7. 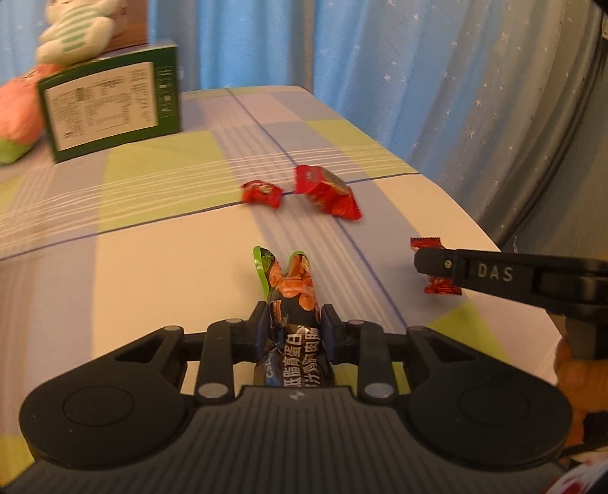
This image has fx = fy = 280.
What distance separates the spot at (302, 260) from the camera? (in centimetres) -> In this image, the depth of the spot at (302, 260) is roughly 17.2 cm.
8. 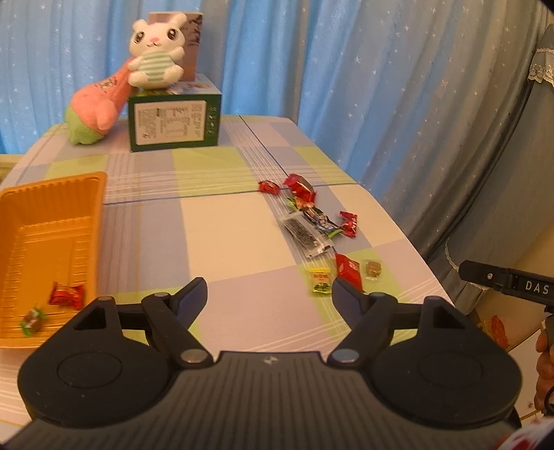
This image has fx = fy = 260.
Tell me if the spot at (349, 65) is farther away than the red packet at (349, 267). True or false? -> true
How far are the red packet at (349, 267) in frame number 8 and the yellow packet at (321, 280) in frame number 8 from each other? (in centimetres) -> In the real scene, the red packet at (349, 267) in frame number 8 and the yellow packet at (321, 280) in frame number 8 are separated by 4.3 cm, point to point.
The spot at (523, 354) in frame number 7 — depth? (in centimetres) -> The camera is separated from the spot at (523, 354) in frame number 7 by 17.4 cm.
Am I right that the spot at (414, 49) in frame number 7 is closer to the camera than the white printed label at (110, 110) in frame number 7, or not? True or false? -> false
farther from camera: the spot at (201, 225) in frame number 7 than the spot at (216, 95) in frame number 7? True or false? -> false
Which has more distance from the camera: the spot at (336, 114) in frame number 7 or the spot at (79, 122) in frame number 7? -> Depth comparison of the spot at (79, 122) in frame number 7 and the spot at (336, 114) in frame number 7: the farther is the spot at (336, 114) in frame number 7.
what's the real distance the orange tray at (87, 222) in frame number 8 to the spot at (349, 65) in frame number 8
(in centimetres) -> The actual distance between the orange tray at (87, 222) in frame number 8 and the spot at (349, 65) in frame number 8 is close to 89.3 cm.
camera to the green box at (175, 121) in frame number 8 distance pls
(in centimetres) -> The camera sees the green box at (175, 121) in frame number 8 at a depth of 50.0 cm.
